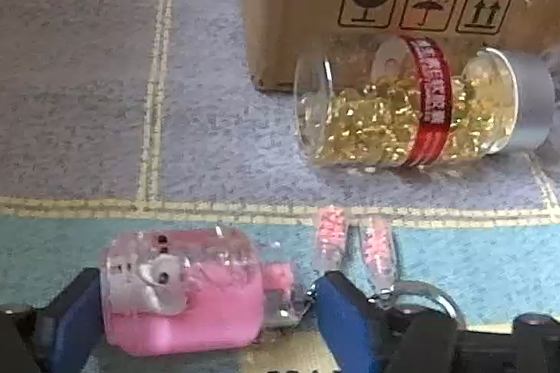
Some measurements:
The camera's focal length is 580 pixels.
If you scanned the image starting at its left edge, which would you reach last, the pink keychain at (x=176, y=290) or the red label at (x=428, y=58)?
the red label

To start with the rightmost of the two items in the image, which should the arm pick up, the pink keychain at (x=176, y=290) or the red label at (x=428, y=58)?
the red label

